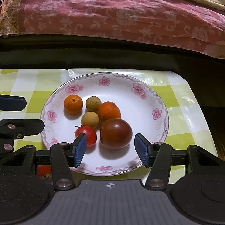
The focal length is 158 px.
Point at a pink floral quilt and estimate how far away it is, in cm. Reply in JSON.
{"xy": [121, 12], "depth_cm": 26.7}
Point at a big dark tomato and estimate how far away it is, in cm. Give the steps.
Pixel: (115, 134)
Edges: (116, 118), (116, 149)
Size in pixels = 149 - 118 = 31 px
Physical size ≈ 3.9 cm
Distance = focal length · physical size / size in pixels = 158 · 3.9 / 31 = 19.9 cm
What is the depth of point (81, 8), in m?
0.267
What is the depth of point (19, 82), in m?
0.295
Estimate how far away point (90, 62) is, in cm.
32.3
